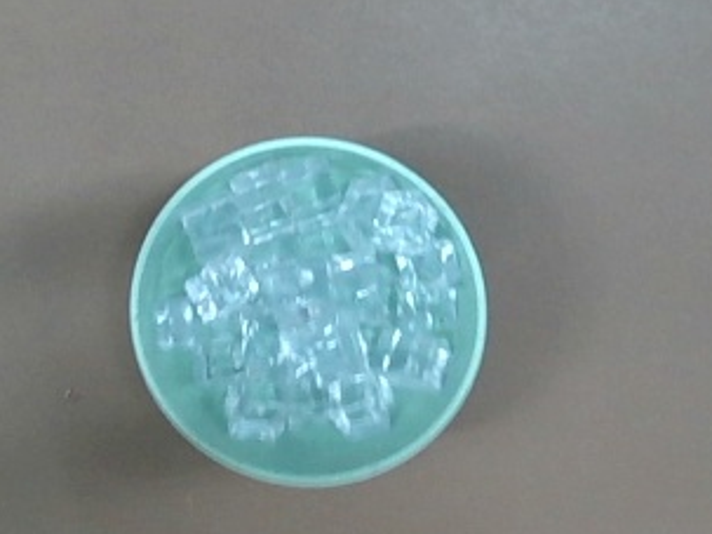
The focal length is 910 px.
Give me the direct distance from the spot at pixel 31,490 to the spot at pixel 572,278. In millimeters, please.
261mm
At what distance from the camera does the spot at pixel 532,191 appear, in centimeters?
38.6cm
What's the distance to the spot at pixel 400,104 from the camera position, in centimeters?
38.2cm
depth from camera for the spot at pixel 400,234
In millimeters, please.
351mm
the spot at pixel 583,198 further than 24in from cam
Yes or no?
no
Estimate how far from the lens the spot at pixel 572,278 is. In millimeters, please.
393mm
